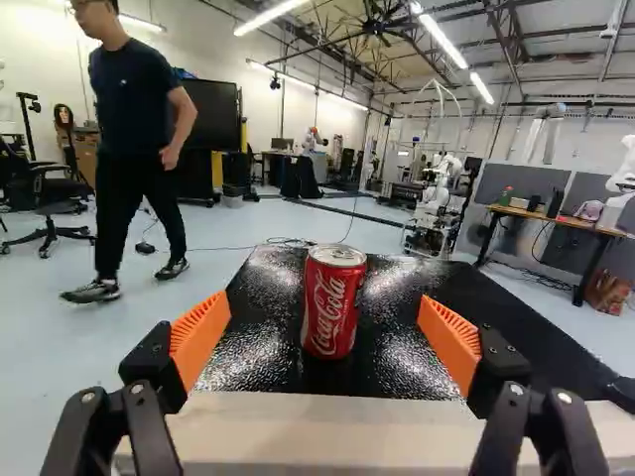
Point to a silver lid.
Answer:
(338, 255)

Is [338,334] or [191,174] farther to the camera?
[191,174]

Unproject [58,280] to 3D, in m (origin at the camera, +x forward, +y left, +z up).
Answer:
(1.623, 1.887, -0.217)

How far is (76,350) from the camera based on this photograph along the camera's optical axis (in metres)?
1.096

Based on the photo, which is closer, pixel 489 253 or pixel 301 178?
pixel 489 253

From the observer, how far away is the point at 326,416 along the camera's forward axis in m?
0.198

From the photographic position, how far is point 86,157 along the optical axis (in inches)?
157.03

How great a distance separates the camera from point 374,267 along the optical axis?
1.556 feet

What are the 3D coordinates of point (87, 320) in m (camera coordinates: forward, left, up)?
(1.290, 1.321, -0.397)

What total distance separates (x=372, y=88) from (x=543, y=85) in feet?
15.548

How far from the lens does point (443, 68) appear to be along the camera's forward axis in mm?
6717

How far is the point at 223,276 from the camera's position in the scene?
193.4cm

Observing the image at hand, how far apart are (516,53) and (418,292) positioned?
8.551 meters

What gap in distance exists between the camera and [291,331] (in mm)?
294

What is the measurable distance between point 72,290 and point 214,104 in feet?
9.331

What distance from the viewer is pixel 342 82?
7492mm

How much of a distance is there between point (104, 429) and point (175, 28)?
23.041 ft
